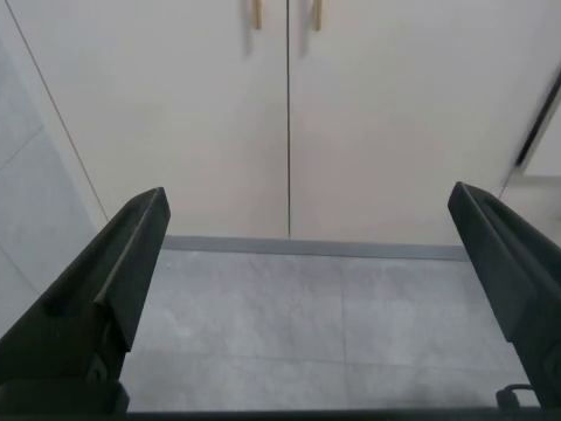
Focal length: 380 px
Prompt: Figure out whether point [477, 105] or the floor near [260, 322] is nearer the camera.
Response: Point [477, 105]

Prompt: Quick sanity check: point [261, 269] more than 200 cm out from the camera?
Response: No

